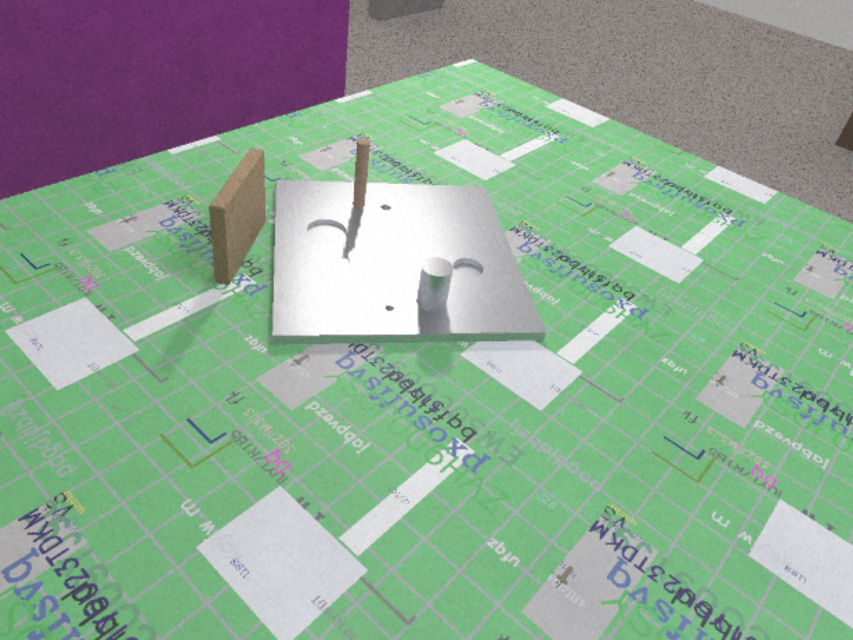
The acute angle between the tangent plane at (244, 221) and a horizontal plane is 90 deg.
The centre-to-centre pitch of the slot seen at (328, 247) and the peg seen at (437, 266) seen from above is 10 centimeters.
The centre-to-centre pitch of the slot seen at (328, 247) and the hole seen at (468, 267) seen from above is 11 centimeters.
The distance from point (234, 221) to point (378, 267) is 11 centimeters.
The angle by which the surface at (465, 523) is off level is 0 deg.
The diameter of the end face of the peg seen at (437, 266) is 2 centimeters.
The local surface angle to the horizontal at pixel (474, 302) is 0 deg.
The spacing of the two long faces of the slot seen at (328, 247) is 3 centimeters.
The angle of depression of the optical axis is 41 deg.
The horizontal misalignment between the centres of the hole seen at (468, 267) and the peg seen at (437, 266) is 6 centimeters.
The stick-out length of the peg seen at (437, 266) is 3 centimeters.
